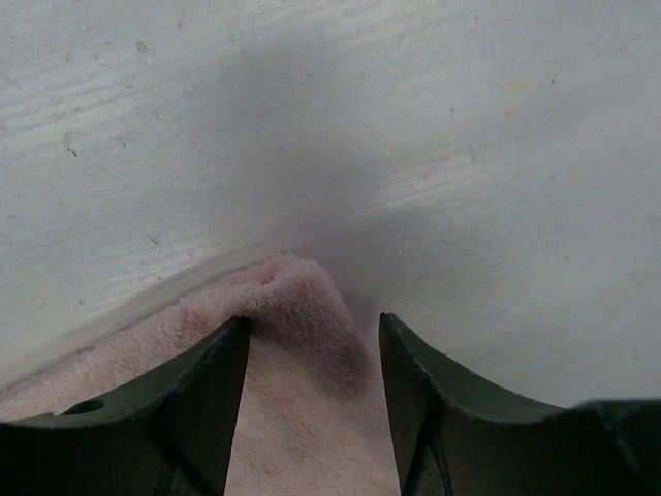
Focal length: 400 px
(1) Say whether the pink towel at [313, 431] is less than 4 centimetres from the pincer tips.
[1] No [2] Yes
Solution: 1
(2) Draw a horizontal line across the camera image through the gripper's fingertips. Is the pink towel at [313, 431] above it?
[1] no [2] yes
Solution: 1
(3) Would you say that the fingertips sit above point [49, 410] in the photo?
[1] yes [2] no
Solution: 1
